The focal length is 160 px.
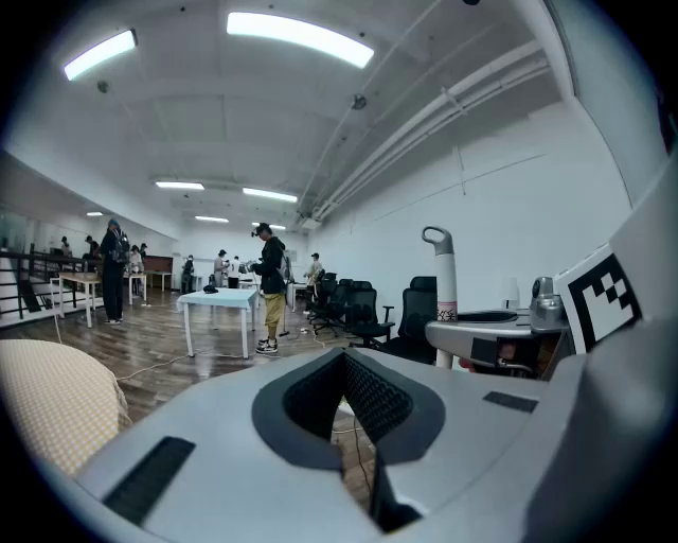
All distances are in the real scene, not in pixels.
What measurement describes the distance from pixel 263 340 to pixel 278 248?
1.38 meters

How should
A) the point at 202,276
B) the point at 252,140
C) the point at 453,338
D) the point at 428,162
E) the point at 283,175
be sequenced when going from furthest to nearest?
the point at 202,276, the point at 283,175, the point at 252,140, the point at 428,162, the point at 453,338

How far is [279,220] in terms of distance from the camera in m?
5.80

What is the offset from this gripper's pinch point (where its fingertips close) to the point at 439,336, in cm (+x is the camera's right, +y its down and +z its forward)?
(8.9, 1.3, 2.8)

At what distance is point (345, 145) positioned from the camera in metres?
2.77

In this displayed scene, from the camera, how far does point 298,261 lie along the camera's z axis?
247.16 inches

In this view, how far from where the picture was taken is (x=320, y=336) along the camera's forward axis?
268.3cm

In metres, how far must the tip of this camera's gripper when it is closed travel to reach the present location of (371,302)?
2.38

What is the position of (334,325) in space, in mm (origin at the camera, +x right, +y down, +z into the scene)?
(-143, 1103, 3096)

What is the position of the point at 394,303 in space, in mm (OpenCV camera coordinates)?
(791, 507, 2293)

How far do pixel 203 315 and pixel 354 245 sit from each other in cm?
377.3

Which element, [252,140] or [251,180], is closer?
[252,140]

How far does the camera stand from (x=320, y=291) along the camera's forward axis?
3.48m

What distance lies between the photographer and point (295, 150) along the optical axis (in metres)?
2.78

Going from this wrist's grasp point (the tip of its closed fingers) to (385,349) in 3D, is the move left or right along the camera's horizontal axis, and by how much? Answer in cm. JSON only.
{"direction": "right", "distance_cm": 40.1}

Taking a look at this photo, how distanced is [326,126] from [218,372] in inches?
151.66

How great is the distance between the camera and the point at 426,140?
1.83 meters

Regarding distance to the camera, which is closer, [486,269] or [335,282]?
[486,269]

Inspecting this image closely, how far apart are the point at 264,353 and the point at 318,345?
0.82 metres

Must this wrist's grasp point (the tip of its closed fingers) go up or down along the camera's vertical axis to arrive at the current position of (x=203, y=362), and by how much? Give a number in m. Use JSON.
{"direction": "down", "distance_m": 1.001}

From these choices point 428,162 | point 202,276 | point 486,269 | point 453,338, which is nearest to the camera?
point 453,338

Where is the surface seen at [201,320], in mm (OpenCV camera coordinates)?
(-2836, 1037, 2570)

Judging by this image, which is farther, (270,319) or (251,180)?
(251,180)

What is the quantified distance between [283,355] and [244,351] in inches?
19.66

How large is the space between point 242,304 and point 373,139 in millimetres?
3384

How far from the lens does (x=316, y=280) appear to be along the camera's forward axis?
4.12 meters

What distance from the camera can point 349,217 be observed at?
3.76 meters
